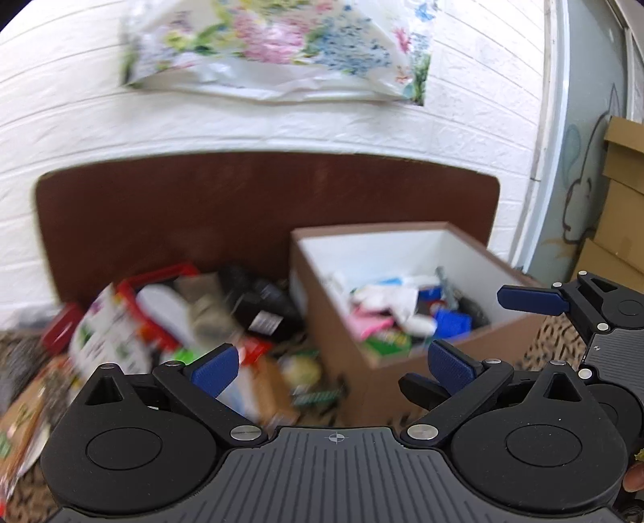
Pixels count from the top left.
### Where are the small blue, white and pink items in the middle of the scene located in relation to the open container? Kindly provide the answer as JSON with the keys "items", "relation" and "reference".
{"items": "small blue, white and pink items", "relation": "in", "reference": "open cardboard box with a white interior"}

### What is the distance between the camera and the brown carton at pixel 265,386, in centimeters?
about 29.4 cm

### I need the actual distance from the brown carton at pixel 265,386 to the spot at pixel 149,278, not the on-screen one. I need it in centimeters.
about 20.2 cm

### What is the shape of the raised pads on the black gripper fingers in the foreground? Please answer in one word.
Round

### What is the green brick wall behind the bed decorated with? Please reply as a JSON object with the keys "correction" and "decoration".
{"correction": "The brick wall is white, not green.", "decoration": "a sheet with a colourful floral print"}

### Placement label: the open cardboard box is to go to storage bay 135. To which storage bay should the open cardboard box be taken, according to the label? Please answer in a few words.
Storage bay 135

